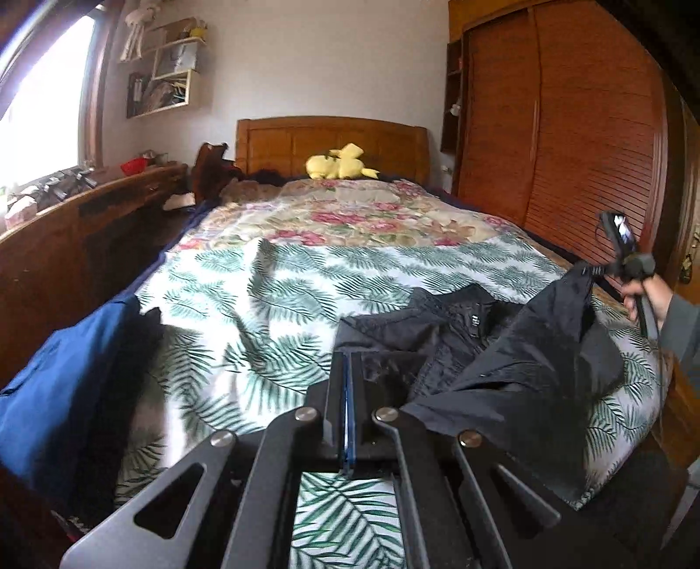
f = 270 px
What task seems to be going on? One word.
Folding
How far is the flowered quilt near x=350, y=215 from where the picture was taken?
I'd estimate 1160 millimeters.
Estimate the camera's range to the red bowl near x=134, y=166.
Looks like 1193 millimeters.
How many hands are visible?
Just one
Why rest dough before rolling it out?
To relax the gluten
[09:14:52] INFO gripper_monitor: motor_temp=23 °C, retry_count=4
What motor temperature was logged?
The logged motor temperature was 23 °C.
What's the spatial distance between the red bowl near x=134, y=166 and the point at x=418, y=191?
Roughly 1927 millimeters in a straight line.
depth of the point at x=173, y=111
Roughly 1400 millimeters.
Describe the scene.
This is a bedroom with a large bed, wooden furniture and a bright window on the left. A dark garment lies on the bed, and a hand at the right holds a black device that is gripping part of it. The black jaws of a gripper reach in from the bottom edge.
